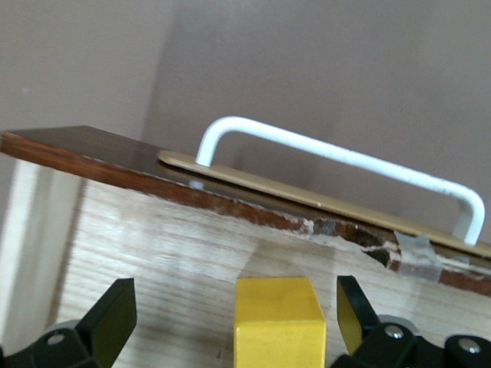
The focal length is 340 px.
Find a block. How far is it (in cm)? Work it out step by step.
Pixel: (279, 323)
Endpoints: (234, 323), (326, 323)
Size in the image = 326 - 234 = 92 px
Real size ≈ 4.9 cm
Distance = focal length * real size / size in the image = 340 * 4.9 / 92 = 18.1 cm
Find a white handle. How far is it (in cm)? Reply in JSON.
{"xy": [346, 157], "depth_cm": 18.8}
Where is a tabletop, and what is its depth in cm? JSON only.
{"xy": [328, 42], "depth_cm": 31.3}
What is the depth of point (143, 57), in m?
0.312
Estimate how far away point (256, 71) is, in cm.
31.7
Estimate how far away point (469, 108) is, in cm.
32.9
